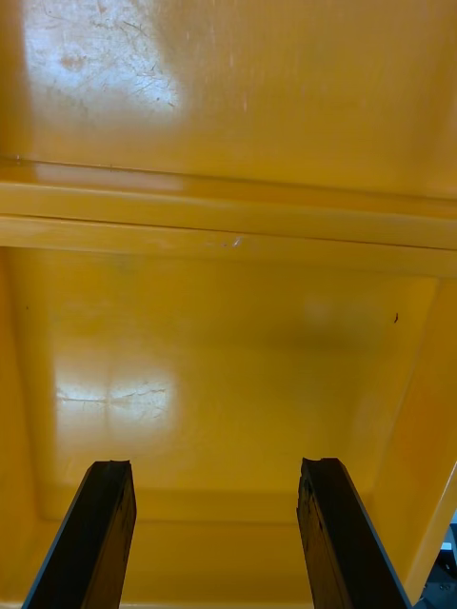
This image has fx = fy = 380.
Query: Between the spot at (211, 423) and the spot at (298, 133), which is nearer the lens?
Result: The spot at (298, 133)
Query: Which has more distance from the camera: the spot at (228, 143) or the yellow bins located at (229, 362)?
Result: The yellow bins located at (229, 362)
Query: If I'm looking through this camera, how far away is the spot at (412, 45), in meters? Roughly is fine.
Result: 0.21 m
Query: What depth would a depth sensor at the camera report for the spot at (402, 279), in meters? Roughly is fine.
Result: 0.26 m
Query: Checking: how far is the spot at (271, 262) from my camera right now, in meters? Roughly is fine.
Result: 0.19 m
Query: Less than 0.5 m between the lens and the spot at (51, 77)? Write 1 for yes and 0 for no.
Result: 1
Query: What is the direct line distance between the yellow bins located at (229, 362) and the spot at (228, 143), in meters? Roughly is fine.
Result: 0.15 m
